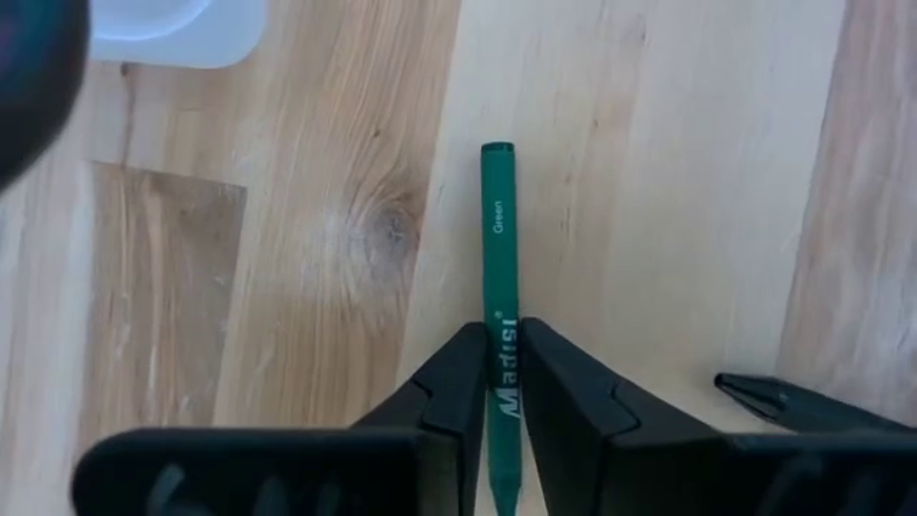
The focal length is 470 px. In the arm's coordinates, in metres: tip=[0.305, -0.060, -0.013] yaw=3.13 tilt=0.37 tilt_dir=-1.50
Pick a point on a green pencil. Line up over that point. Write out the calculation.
Green pencil: at (497, 152)
Spot straight below the gripper: (504, 343)
Offset right in the picture ≈ -0.001 m
Offset up in the picture ≈ 0.043 m
Picture right, in the arm's axes = (cos(yaw), sin(yaw)) = (cos(3.13), sin(3.13)) = (-1.000, 0.012)
Picture up, in the arm's axes = (-sin(yaw), cos(yaw)) = (-0.012, -1.000)
Move = offset right × picture right + offset up × picture up = -0.001 × (-1.000, 0.012) + 0.043 × (-0.012, -1.000) = (0.000, -0.043) m
New position = tip + move = (0.305, -0.060) + (0.000, -0.043) = (0.305, -0.103) m
Distance to move = √(0.000² + (-0.043)²) = 0.043 m
Lined up before moving (within 0.02 m)? 0.043 ≥ 0.02, so no
